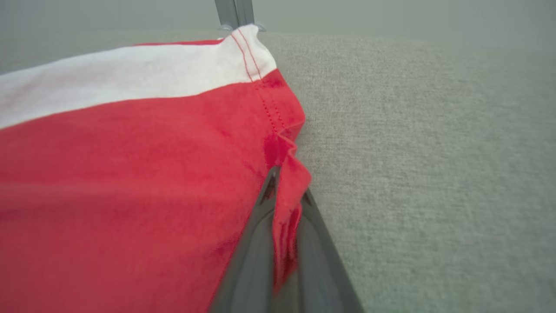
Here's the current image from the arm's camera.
> The spot at pixel (434, 12) vs the spot at pixel (227, 236), which is nearer the lens?
spot at pixel (227, 236)
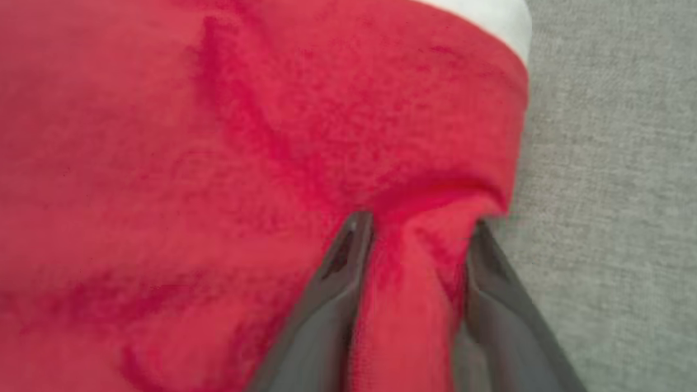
> The spot at pixel (661, 96) vs the spot at pixel (591, 337), which is nearer the lens?
spot at pixel (591, 337)
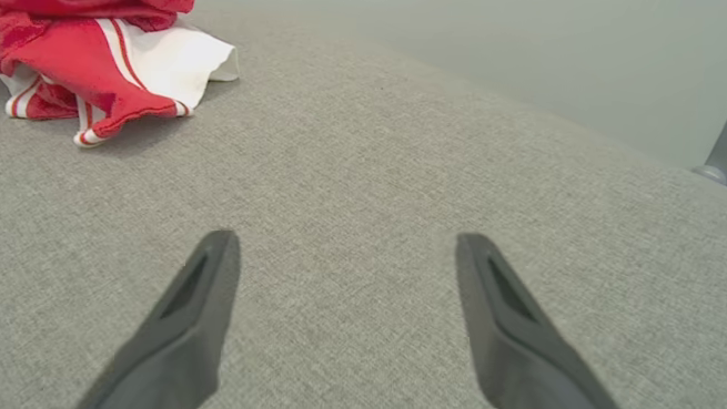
> The spot at pixel (170, 81) vs the spot at pixel (629, 306), which is nearer the lens?
spot at pixel (629, 306)
